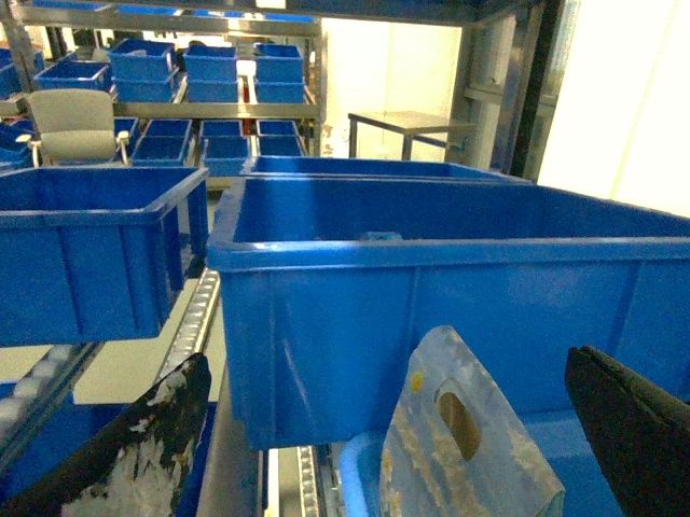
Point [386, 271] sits 0.302 m from the camera.
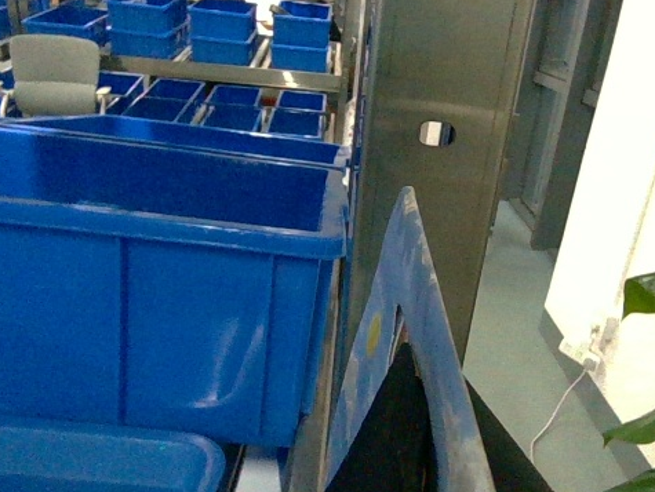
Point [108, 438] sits 0.399 m from the camera.
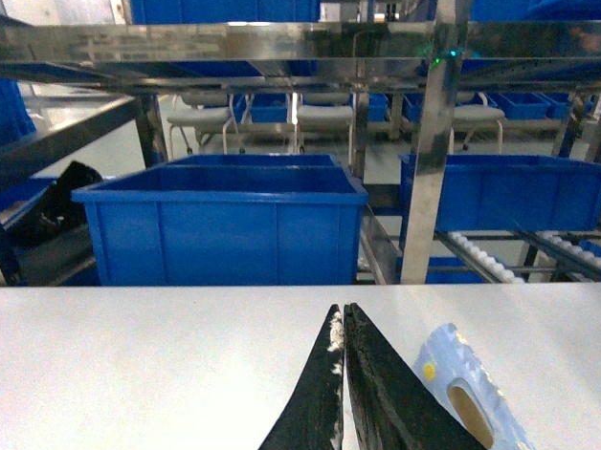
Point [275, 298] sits 0.555 m from the camera.
